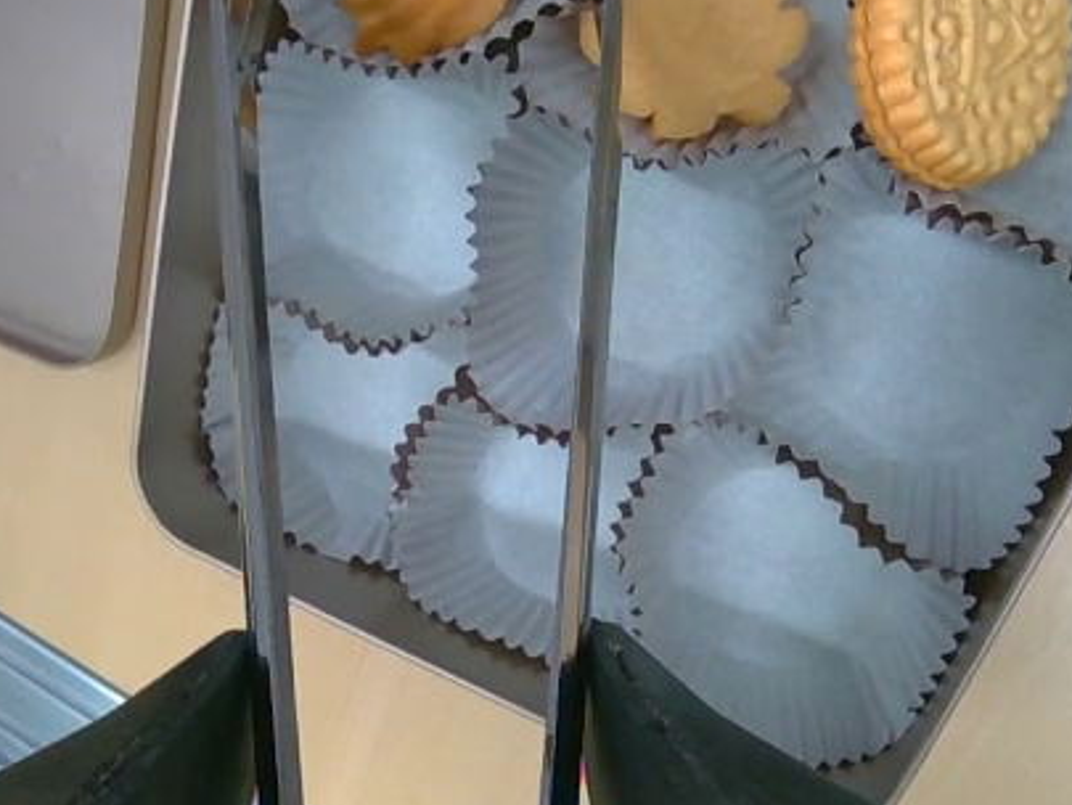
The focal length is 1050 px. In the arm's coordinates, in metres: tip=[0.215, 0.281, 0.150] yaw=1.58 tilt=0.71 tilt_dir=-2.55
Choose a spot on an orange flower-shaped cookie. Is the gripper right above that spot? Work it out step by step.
Orange flower-shaped cookie: at (713, 38)
Spot straight below the gripper: (628, 479)
Error right in the picture ≈ 0.015 m
Error up in the picture ≈ 0.091 m
Picture right, in the arm's axes = (cos(yaw), sin(yaw)) = (cos(1.58), sin(1.58)) = (-0.009, 1.000)
Picture up, in the arm's axes = (-sin(yaw), cos(yaw)) = (-1.000, -0.009)
Move = error right · picture right + error up · picture up = 0.015 · (-0.009, 1.000) + 0.091 · (-1.000, -0.009) = (-0.091, 0.014) m
Goal = tip + move = (0.215, 0.281) + (-0.091, 0.014) = (0.124, 0.295) m
Distance to move = √((-0.091)² + 0.014²) = 0.092 m
Lined up (within 0.02 m)? 0.092 ≥ 0.02, so no
